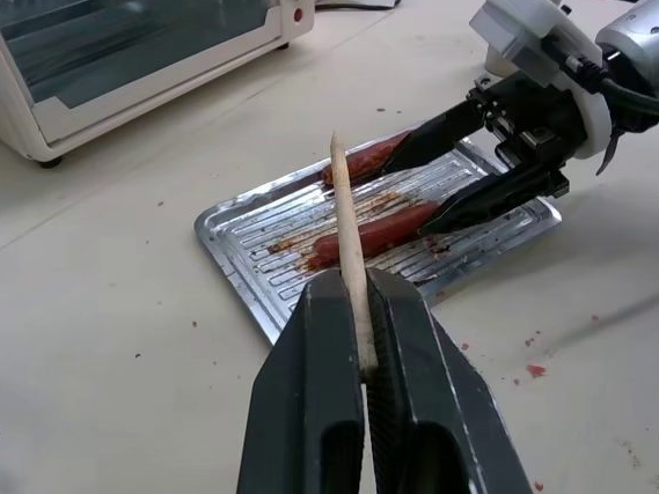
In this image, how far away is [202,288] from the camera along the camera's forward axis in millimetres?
281

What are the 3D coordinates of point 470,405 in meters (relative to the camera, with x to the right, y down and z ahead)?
(0.019, 0.022, 0.062)

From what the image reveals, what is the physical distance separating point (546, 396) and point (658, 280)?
12.3 cm

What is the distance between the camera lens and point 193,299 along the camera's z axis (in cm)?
27.5

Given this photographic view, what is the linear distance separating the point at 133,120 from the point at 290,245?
226mm

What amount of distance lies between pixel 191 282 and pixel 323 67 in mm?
307

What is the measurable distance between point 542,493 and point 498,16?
0.763 feet

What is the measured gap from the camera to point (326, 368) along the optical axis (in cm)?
6.4

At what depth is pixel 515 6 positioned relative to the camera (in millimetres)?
226

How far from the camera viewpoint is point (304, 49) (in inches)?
20.33

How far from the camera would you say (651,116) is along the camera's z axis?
0.880ft

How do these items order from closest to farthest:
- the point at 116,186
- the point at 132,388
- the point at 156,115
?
1. the point at 132,388
2. the point at 116,186
3. the point at 156,115

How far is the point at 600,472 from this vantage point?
0.692ft

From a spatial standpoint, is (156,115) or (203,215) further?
(156,115)

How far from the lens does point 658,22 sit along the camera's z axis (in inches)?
10.05

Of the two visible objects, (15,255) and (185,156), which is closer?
(15,255)

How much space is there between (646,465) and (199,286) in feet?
0.83

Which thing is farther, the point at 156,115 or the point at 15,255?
the point at 156,115

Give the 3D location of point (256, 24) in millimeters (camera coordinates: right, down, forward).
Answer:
(-68, -206, 425)

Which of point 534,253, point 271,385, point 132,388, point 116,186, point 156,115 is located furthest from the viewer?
point 156,115

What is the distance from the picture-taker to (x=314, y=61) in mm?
498

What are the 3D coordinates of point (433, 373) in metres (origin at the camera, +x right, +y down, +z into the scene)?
(0.015, 0.018, 0.065)

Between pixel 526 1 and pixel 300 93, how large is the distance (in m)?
0.27
